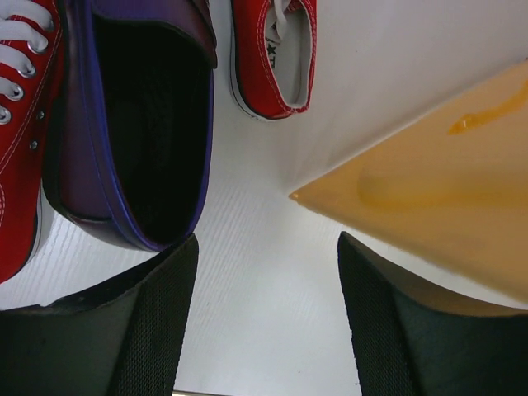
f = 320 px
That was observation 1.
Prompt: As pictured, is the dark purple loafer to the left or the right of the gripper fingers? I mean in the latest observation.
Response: Left

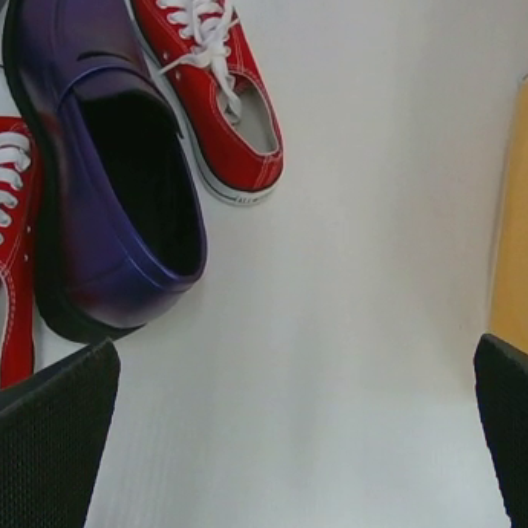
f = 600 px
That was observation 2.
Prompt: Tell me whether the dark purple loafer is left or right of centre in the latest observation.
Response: Left

